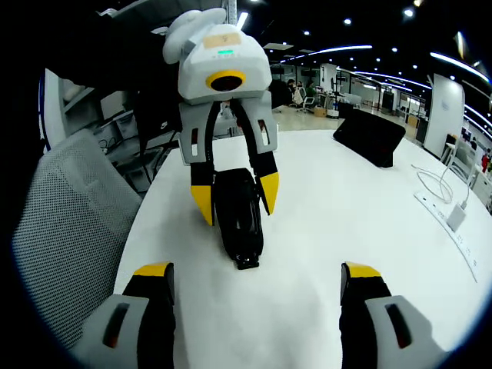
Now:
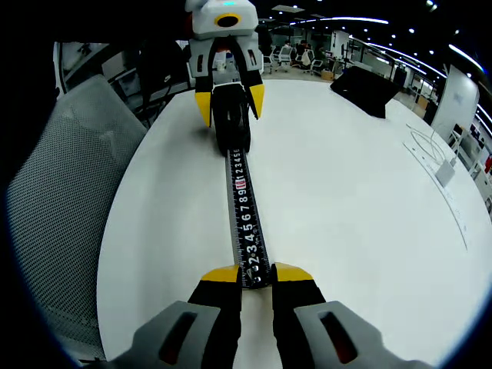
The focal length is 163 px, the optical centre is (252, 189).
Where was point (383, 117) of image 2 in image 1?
[390, 165]
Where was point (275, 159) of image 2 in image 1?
[290, 256]
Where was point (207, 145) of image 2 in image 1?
[212, 235]
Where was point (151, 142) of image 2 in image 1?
[147, 219]
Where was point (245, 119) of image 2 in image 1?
[257, 221]
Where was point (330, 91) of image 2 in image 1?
[334, 141]
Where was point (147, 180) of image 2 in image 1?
hidden
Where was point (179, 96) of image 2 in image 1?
[174, 156]
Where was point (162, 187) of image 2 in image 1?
hidden
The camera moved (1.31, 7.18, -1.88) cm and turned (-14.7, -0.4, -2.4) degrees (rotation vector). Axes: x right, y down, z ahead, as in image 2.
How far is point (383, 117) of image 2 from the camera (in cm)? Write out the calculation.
Same point in image 1: (390, 165)
Lens distortion: too large to triangulate
Depth by eye ≈ 32.6 cm
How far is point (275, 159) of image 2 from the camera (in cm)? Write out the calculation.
Same point in image 1: (290, 256)
Lens distortion: too large to triangulate
Depth by eye ≈ 20.9 cm
